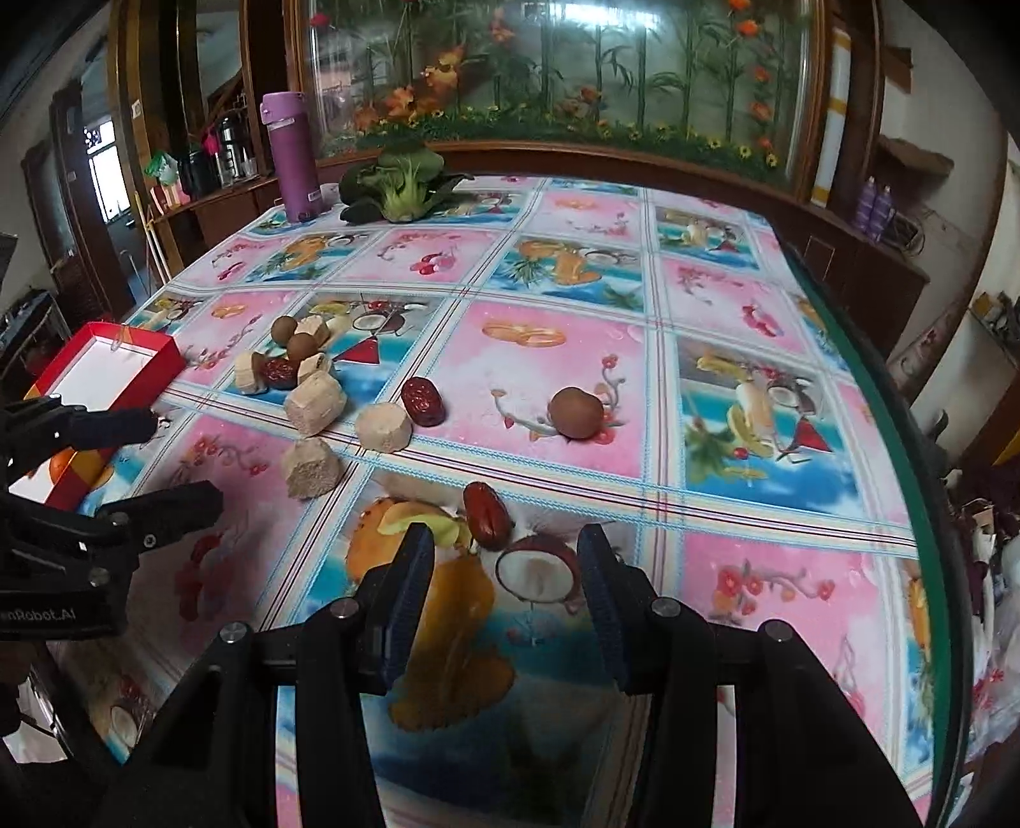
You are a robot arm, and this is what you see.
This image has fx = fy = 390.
[request] To get to the brown round fruit at (575, 412) in this view, which way must the purple cylinder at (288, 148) slide, left or right?
[reply] right
[request] Look at the purple cylinder. Is the brown round fruit at (575, 412) closer to the camera than that, or farther?
[reply] closer
[request] In the image, should the purple cylinder move up or down to reach the brown round fruit at (575, 412)?
[reply] down
[request] Is the brown round fruit at (575, 412) over 2 in wide? Reply YES or NO.
[reply] NO
